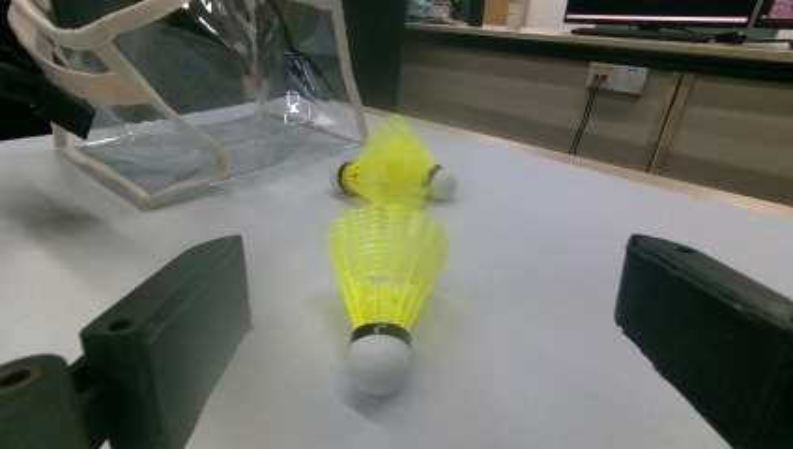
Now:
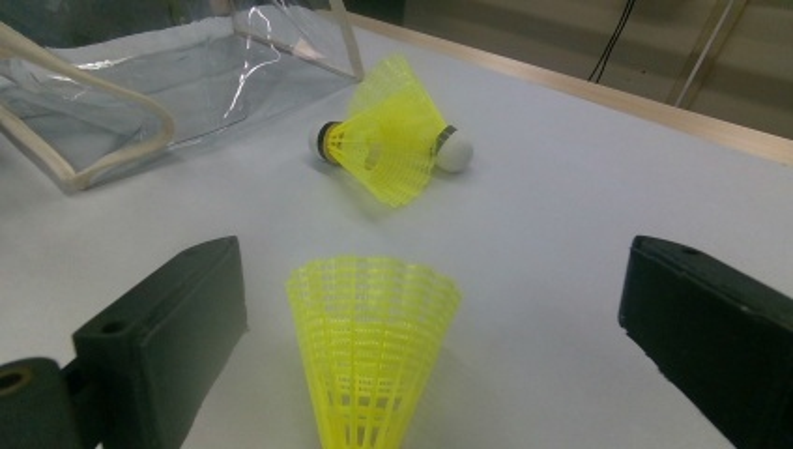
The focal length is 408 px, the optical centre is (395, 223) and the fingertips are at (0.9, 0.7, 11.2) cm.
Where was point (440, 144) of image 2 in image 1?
[431, 177]
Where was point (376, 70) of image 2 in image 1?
[379, 124]
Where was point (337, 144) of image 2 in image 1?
[353, 176]
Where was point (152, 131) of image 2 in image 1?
[208, 169]
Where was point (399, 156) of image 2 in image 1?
[399, 186]
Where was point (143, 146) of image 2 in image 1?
[201, 179]
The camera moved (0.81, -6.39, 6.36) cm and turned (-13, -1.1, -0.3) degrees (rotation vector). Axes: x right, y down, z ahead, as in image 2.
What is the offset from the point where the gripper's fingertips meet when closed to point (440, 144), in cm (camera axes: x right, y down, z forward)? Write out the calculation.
Same point in image 1: (431, 177)
Lens distortion: small
Corrected for the turn = (431, 177) rotated by (13, 1.1, 0.3) degrees = (442, 79)
Disparity in y = 79 − 144 = -65 px
Pixels from centre = 79 − 223 = -144 px
Depth = (focal length × move down − pixels from centre × move ahead) ÷ disparity = (408 × (-6.39) − (-144) × 6.36) ÷ (-65) = (-2607.12 − (-915.84)) ÷ (-65) = -1691.28 ÷ (-65) = 26.0 cm
Right of the camera = (x − centre x) × depth ÷ focal length = (440 − 395) × 26.0 ÷ 408 = 2.9 cm
Down from the camera = (y − centre y) × depth ÷ focal length = (144 − 223) × 26.0 ÷ 408 = -5.0 cm
Offset = (right, down, depth) − fingertips = (2.9, -5.0, 26.0) − (0.9, 0.7, 11.2) = (2.0, -5.7, 14.8) cm
Between the fingers? no
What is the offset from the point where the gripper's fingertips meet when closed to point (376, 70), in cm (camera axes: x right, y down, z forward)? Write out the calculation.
Same point in image 1: (379, 124)
Lens distortion: small
Corrected for the turn = (379, 124) rotated by (13, 1.1, 0.3) degrees = (387, 18)
Disparity in y = 18 − 70 = -52 px
Pixels from centre = 18 − 223 = -205 px
Depth = (focal length × move down − pixels from centre × move ahead) ÷ disparity = (408 × (-6.39) − (-205) × 6.36) ÷ (-52) = (-2607.12 − (-1303.8)) ÷ (-52) = -1303.32 ÷ (-52) = 25.1 cm
Right of the camera = (x − centre x) × depth ÷ focal length = (376 − 395) × 25.1 ÷ 408 = -1.2 cm
Down from the camera = (y − centre y) × depth ÷ focal length = (70 − 223) × 25.1 ÷ 408 = -9.4 cm
Offset = (right, down, depth) − fingertips = (-1.2, -9.4, 25.1) − (0.9, 0.7, 11.2) = (-2.1, -10.1, 13.9) cm
Between the fingers? no
